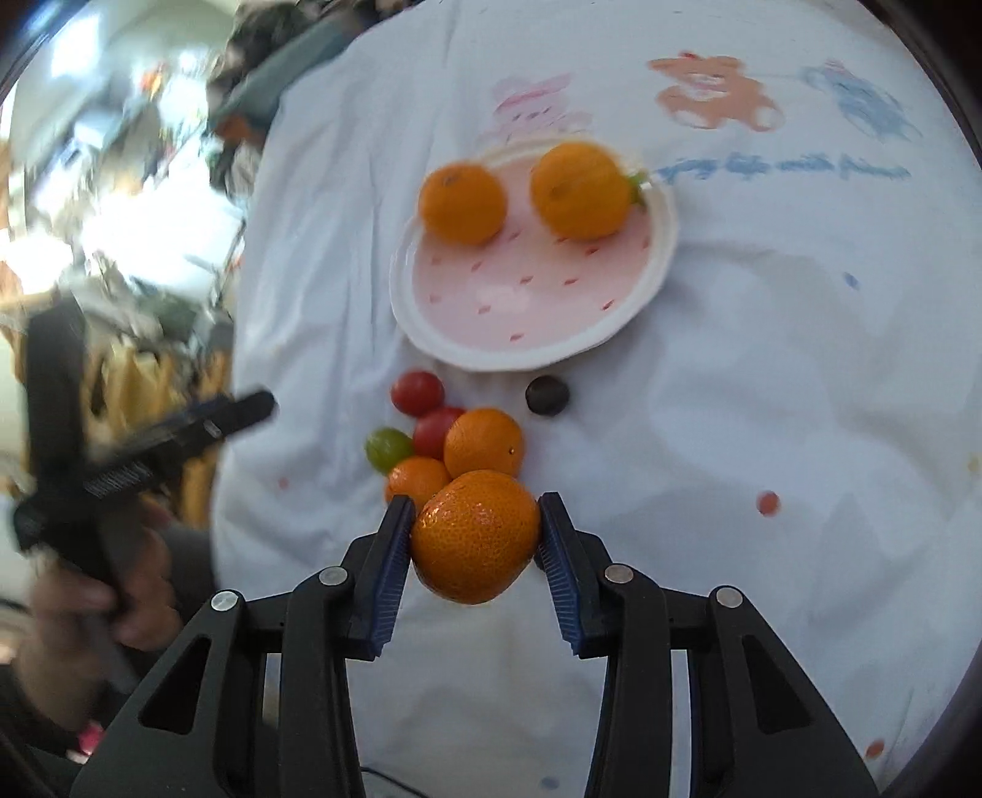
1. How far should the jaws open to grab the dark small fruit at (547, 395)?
0.9 inches
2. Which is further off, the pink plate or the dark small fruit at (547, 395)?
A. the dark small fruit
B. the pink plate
B
